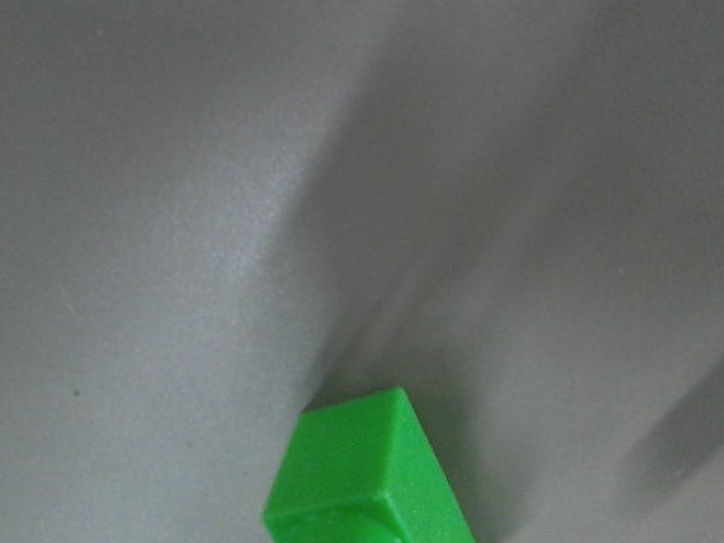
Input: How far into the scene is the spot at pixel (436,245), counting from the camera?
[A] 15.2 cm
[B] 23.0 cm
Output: A
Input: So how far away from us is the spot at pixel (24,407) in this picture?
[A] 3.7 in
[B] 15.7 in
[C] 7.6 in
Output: C
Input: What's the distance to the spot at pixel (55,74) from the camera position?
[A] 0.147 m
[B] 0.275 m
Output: A
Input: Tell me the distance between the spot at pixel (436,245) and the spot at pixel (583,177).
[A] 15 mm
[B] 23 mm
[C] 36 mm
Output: C
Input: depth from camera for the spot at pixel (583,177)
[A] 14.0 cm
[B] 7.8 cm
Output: A
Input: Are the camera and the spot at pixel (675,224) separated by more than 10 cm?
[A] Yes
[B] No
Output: A
